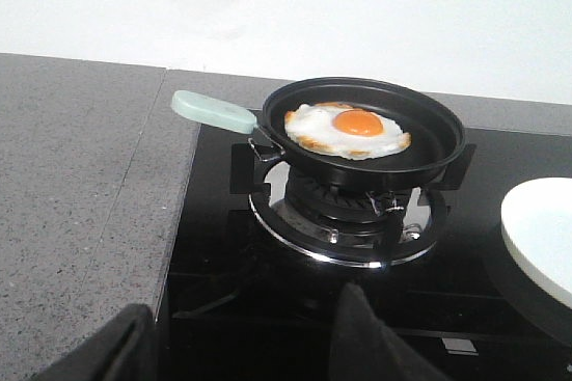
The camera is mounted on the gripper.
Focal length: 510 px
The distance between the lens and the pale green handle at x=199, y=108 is 35.1 centimetres.
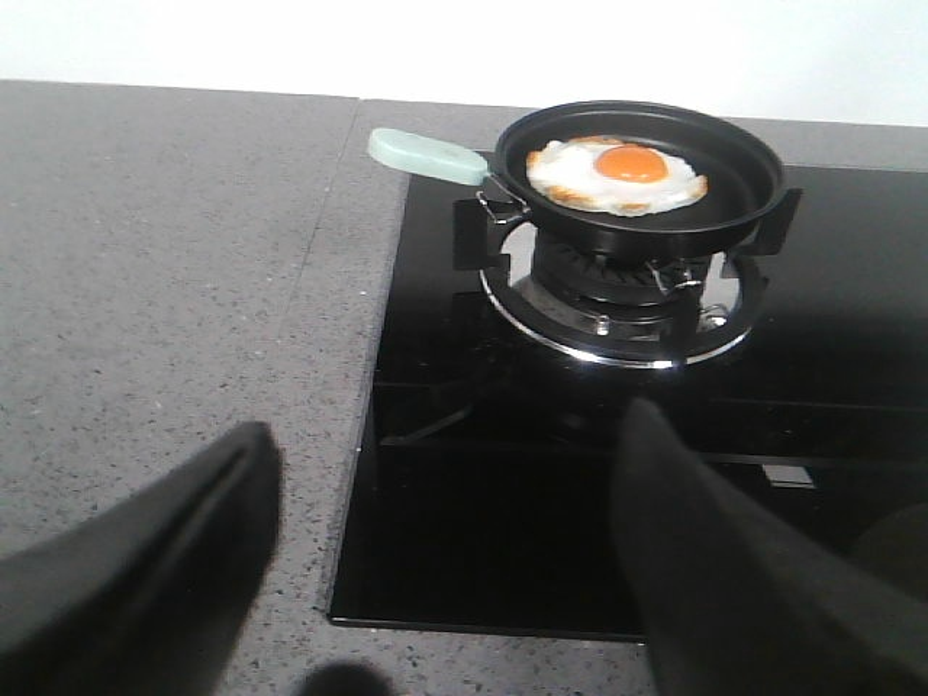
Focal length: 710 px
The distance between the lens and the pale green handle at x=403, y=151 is 34.9 centimetres.
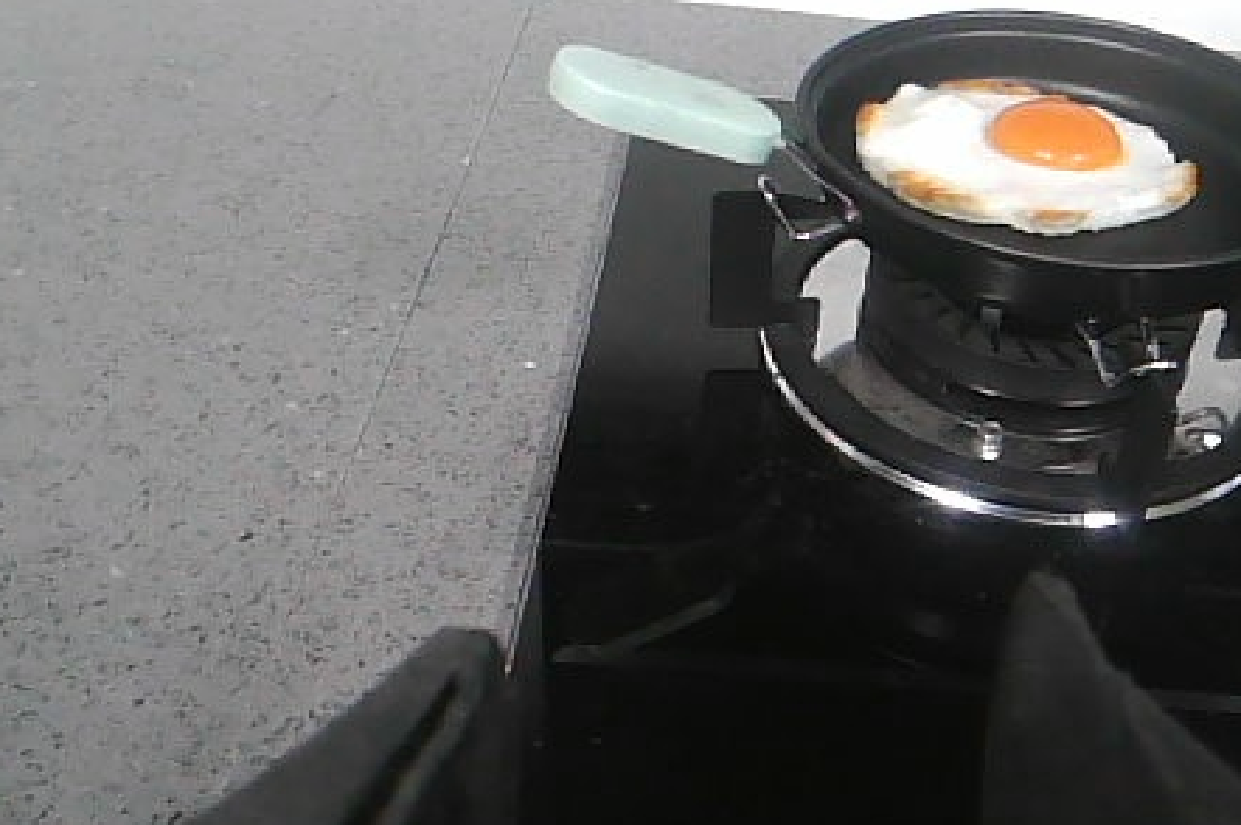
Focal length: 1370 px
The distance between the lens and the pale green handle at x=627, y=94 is 35.0 centimetres.
